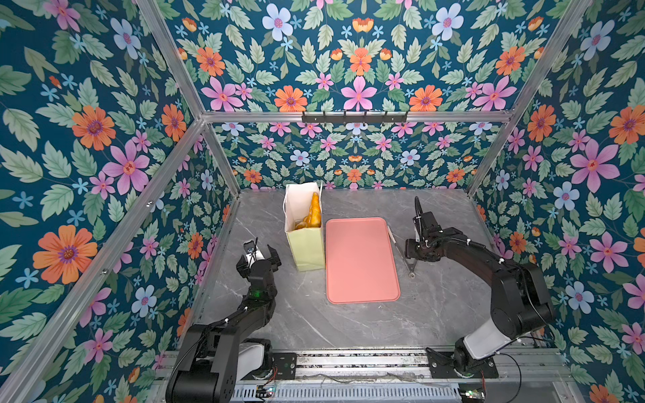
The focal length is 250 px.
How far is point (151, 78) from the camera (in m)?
0.73
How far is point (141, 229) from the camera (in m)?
0.71
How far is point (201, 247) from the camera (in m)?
0.99
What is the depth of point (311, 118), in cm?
93.7
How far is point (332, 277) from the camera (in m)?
0.94
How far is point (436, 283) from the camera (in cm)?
92.7
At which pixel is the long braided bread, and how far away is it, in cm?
(313, 219), 89.2 cm
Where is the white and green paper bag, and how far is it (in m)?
(307, 245), 0.834 m
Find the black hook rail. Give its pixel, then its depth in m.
(324, 119), 0.937 m
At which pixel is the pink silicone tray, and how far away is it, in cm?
(361, 265), 97.2 cm
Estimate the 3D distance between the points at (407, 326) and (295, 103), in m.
0.89
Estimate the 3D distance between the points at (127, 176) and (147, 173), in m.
0.07
